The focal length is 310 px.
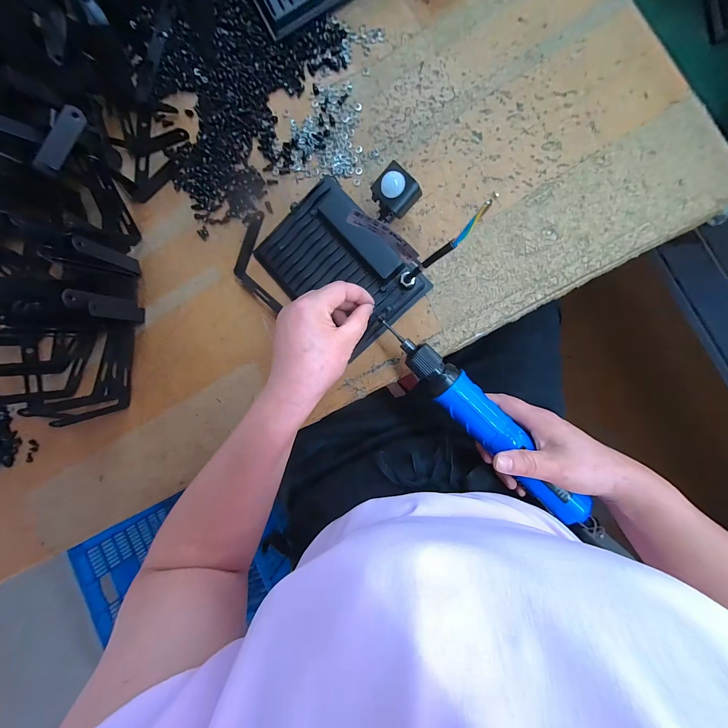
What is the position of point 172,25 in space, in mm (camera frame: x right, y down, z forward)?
(-245, -433, 395)

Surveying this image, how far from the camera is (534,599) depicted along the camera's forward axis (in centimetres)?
17.7

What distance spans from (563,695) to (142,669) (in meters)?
0.230

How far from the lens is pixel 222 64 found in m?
0.381

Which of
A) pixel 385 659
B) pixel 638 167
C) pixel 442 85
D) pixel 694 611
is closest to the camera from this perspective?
pixel 385 659

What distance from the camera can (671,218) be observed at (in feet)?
1.011

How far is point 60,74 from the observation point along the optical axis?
37.5cm

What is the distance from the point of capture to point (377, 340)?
36.4 cm

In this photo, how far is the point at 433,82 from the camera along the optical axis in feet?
1.138

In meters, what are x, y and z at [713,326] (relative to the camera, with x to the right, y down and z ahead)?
(0.456, -0.049, 0.403)

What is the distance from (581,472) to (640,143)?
1.089 feet

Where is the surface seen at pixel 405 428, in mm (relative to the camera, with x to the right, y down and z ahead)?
(55, 85, 408)

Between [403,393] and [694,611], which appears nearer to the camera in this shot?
[694,611]

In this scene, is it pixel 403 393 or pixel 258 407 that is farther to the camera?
pixel 403 393

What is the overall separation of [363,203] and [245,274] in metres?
0.167

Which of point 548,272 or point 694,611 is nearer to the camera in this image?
point 694,611

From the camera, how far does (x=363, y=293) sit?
0.976 feet

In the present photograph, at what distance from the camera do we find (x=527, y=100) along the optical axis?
0.329 meters

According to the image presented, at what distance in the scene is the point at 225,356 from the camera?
15.48 inches

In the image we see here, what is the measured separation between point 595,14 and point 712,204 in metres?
0.229

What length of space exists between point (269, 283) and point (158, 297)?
0.154 metres

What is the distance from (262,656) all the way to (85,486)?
1.372 ft

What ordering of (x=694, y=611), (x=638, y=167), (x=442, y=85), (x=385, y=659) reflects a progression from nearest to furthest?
(x=385, y=659) < (x=694, y=611) < (x=638, y=167) < (x=442, y=85)
